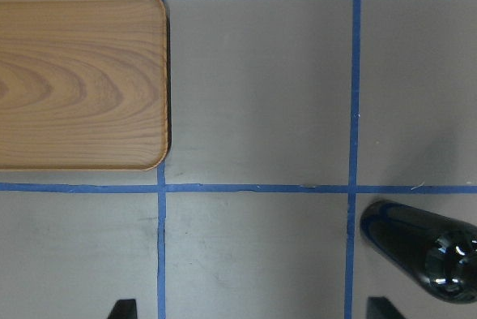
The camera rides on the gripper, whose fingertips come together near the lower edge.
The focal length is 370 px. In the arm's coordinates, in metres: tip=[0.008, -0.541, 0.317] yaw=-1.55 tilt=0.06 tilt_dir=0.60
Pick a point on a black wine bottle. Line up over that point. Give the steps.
Black wine bottle: at (432, 247)
Spot straight below the gripper: (237, 202)
Gap right in the picture ≈ 0.166 m
Gap up in the picture ≈ -0.018 m
Picture right, in the arm's axes = (cos(yaw), sin(yaw)) = (cos(-1.55), sin(-1.55)) = (0.021, -1.000)
Picture up, in the arm's axes = (-sin(yaw), cos(yaw)) = (1.000, 0.021)
Move = gap right × picture right + gap up × picture up = 0.166 × (0.021, -1.000) + (-0.018) × (1.000, 0.021) = (-0.015, -0.166) m
Target = tip + move = (0.008, -0.541) + (-0.015, -0.166) = (-0.007, -0.707) m
Distance to move = √((-0.015)² + (-0.166)²) = 0.167 m
Lined up to begin with (within 0.02 m)? 0.167 ≥ 0.02, so no
